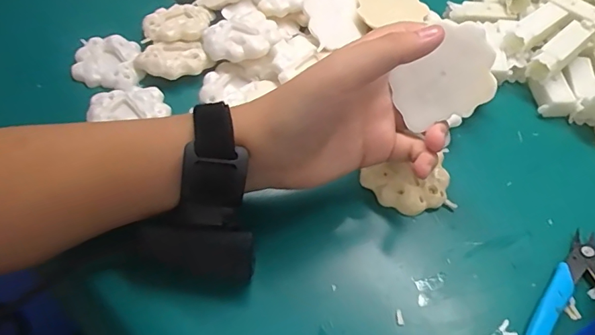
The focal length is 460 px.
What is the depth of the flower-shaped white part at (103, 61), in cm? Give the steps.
Endpoints: (71, 73), (145, 74)
True size: about 6.3 cm
Size in pixels = sqrt((145 - 71)^2 + (74 - 73)^2) = 74 px
Depth = focal length * true size / size in pixels = 460 * 6.3 / 74 = 39.2 cm
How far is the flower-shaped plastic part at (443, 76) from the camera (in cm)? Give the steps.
Endpoints: (443, 19), (442, 120)
True size: about 6.2 cm
Size in pixels = sqrt((443 - 442)^2 + (120 - 19)^2) = 101 px
Depth = focal length * true size / size in pixels = 460 * 6.2 / 101 = 28.2 cm
